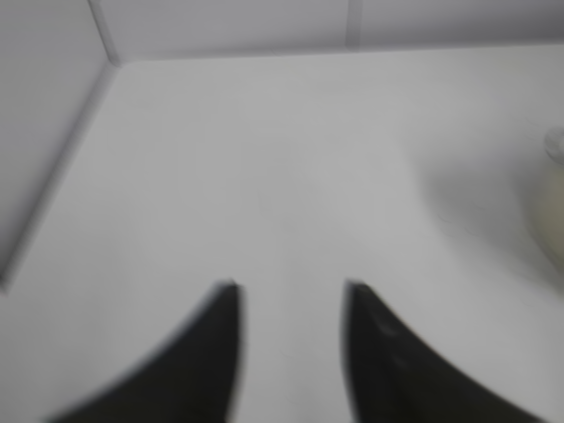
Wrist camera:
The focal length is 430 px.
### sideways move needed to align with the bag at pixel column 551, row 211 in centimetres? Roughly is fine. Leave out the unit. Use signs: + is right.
+24

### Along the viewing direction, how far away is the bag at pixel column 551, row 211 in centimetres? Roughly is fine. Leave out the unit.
39

